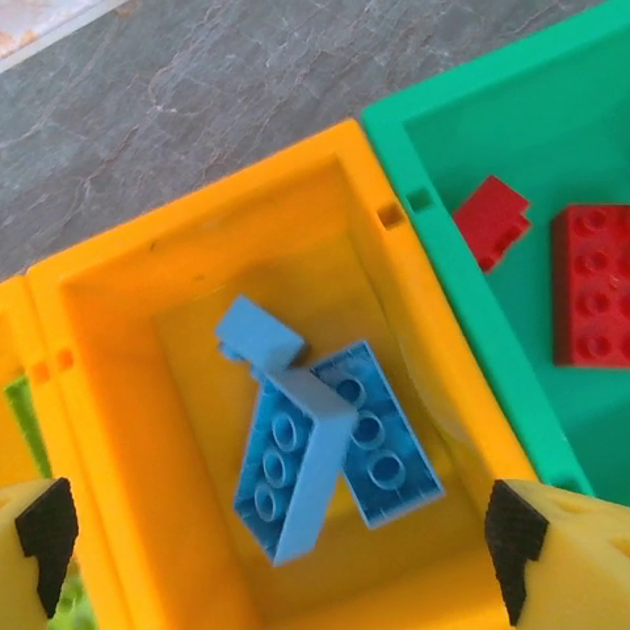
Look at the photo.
> how much distance between gripper fingers and the green bin at (463,322)
Answer in mm. Number only.
81
> Estimate how far the light blue brick at (293,460) sits to the left or right of the gripper tips. Answer in mm.
right: 5
> how far ahead along the gripper direction is the light blue brick at (293,460)
Answer in mm. Number only.
73
